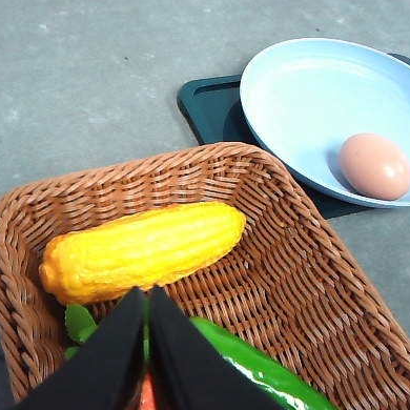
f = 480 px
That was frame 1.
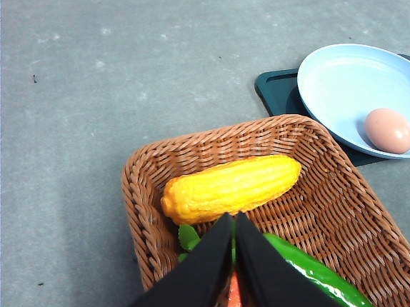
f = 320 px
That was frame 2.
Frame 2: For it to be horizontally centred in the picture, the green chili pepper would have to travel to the left.
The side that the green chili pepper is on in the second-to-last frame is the right.
